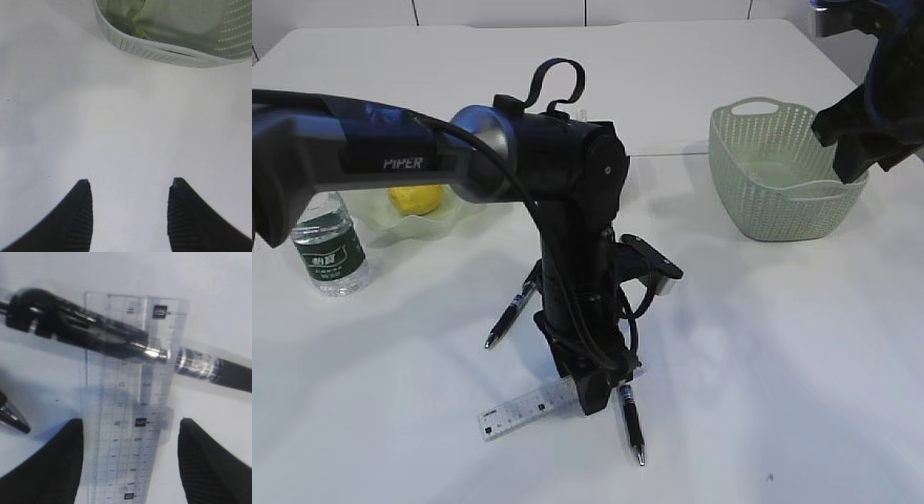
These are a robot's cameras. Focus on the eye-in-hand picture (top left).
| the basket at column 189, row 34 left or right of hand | Right. |
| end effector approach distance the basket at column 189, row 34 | 0.231 meters. |
